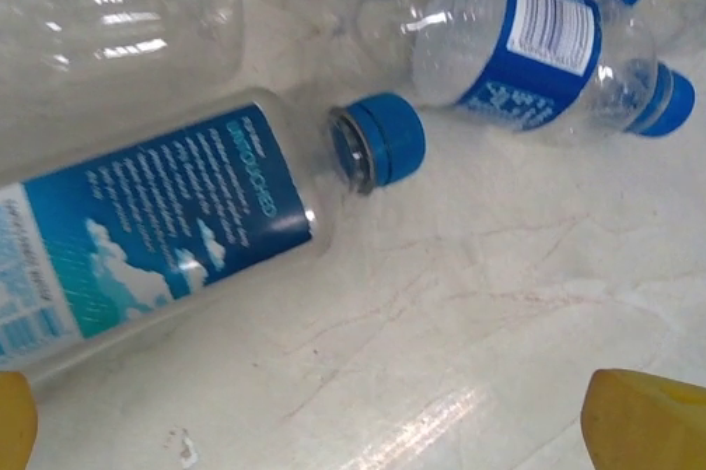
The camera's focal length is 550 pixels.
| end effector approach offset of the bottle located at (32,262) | 37 mm |
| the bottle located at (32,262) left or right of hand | left |
